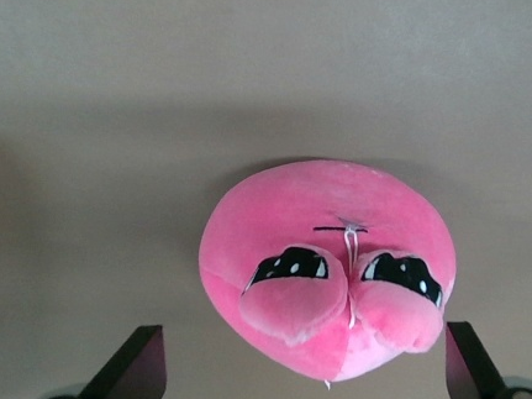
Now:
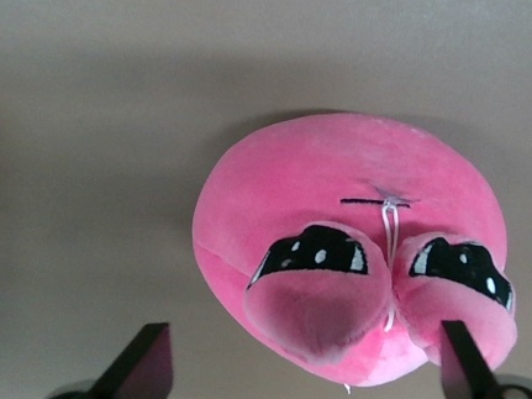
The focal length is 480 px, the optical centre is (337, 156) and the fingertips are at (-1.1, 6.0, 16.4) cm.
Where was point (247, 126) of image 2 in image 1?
[241, 173]
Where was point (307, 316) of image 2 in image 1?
[284, 310]
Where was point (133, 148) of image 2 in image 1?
[149, 194]
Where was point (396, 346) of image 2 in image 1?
[359, 341]
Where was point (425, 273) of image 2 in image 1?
[372, 278]
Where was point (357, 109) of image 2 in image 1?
[330, 156]
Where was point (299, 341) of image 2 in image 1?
[278, 328]
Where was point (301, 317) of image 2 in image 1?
[279, 310]
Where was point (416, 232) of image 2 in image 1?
[369, 250]
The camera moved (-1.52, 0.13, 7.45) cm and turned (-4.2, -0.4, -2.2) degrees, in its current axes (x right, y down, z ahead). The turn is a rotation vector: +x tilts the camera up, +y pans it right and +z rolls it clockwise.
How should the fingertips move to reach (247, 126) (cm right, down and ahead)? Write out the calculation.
In image 1: (241, 173)
Lens distortion: small
With the camera's turn undone = (241, 173) rotated by (4.2, 0.4, 2.2) degrees = (245, 134)
Disparity in y = 134 - 126 = 8 px, too small to triangulate
Estimated depth: about 33.9 cm
Right of the camera = (x - centre x) * depth / focal length = (247 - 337) * 33.9 / 480 = -6.4 cm
Down from the camera = (y - centre y) * depth / focal length = (126 - 156) * 33.9 / 480 = -2.1 cm
Offset = (right, down, depth) - fingertips = (-6.4, -2.1, 33.9) - (-1.1, 6.0, 16.4) = (-5.3, -8.1, 17.5) cm
Between the fingers? no
